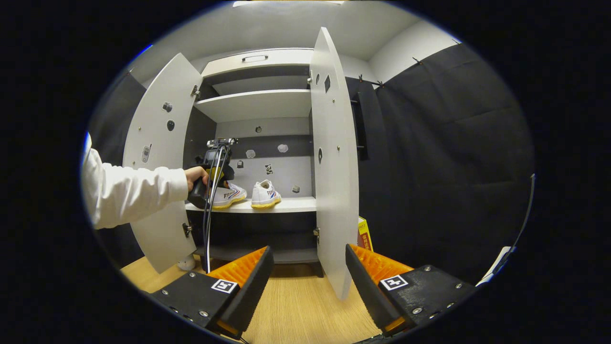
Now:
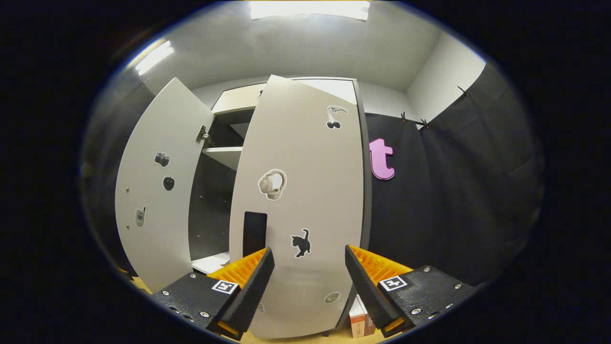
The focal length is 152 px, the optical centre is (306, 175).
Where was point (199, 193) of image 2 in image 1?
[191, 138]
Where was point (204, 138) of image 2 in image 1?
[196, 94]
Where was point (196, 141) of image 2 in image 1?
[191, 95]
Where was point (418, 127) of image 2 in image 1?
[374, 86]
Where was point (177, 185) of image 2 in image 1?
[176, 127]
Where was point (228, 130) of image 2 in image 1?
[210, 89]
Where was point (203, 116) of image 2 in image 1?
[195, 78]
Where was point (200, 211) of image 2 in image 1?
[191, 154]
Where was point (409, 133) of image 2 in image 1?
[364, 90]
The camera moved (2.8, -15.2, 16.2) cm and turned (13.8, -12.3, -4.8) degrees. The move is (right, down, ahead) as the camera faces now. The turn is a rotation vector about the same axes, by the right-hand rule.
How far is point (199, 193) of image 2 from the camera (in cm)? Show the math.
In image 1: (191, 138)
Lens distortion: too large to triangulate
Depth ≈ 43.4 cm
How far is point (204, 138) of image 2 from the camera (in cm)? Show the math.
In image 1: (196, 94)
Lens distortion: too large to triangulate
Depth ≈ 42.0 cm
